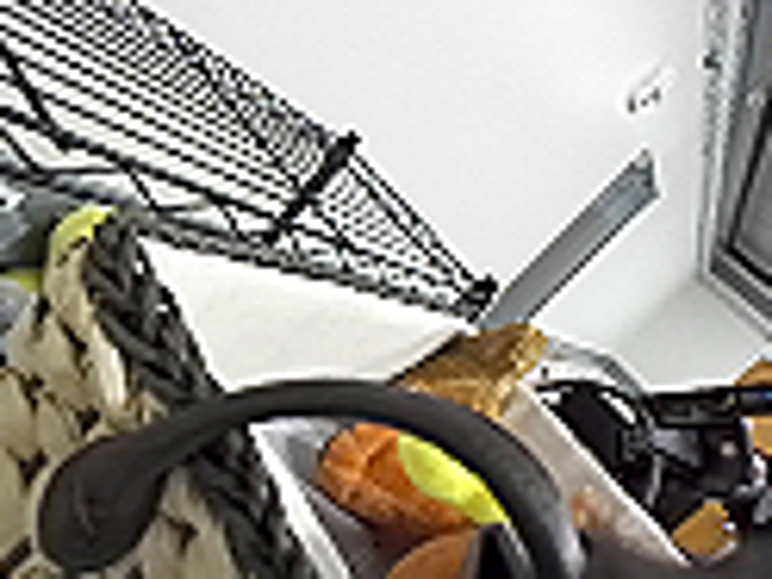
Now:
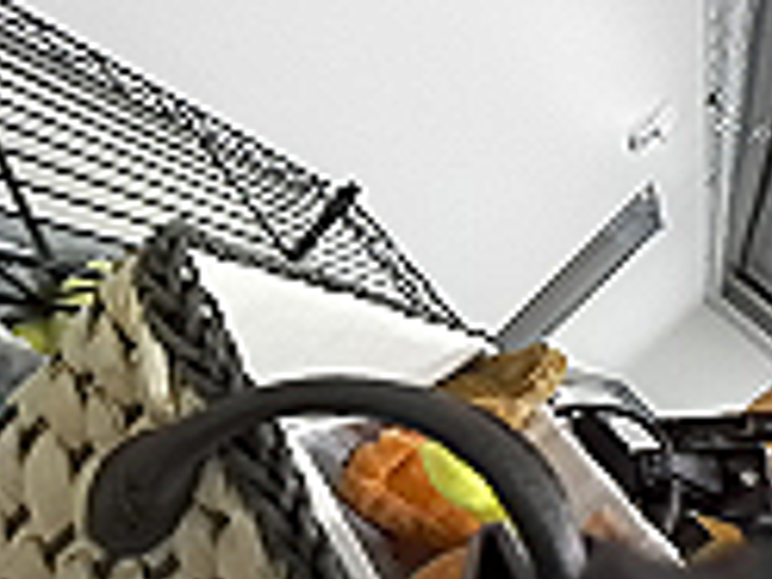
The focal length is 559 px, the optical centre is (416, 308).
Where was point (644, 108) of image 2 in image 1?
[643, 68]
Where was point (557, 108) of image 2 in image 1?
[551, 68]
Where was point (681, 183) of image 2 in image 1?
[677, 149]
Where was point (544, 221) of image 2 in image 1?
[537, 187]
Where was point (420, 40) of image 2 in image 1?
out of view
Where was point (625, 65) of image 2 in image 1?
[621, 24]
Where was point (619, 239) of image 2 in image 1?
[612, 209]
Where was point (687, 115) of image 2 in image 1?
[686, 75]
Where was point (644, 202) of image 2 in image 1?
[638, 170]
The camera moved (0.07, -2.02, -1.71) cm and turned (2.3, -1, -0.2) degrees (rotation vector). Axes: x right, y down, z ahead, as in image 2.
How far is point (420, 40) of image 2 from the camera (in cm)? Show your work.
Same point in image 1: out of view, so can't triangulate
Depth by eye ≈ 72.5 cm
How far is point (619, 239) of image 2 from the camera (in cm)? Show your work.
Same point in image 1: (612, 209)
Lens distortion: small
Without the rotation = (612, 209) rotated by (-2.3, 1, 0.2) degrees = (622, 232)
Disparity in y = 232 - 239 = -7 px, too small to triangulate
Depth by eye ≈ 170.5 cm
